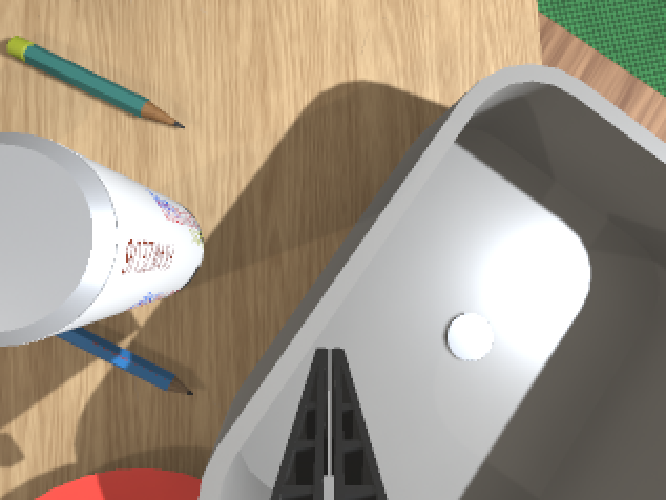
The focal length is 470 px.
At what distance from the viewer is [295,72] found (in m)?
0.253

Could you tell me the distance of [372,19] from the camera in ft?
0.846

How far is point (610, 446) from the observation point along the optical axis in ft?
0.789

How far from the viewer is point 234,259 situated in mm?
249

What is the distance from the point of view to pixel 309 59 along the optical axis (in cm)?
25.4

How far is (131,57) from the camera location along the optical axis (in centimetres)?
24.5

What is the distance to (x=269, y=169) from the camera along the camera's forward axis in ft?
0.826

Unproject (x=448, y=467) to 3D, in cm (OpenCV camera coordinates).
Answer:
(6.0, 11.3, 25.6)

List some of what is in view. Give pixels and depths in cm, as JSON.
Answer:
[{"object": "bin", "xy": [572, 372], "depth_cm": 26.4}, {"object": "coin", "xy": [469, 337], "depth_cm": 25.6}, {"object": "pencil", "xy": [87, 80], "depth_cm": 23.3}, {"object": "can", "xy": [34, 240], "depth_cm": 11.3}]

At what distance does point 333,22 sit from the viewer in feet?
0.839

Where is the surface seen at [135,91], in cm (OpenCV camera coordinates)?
(-10.5, -8.5, 24.5)
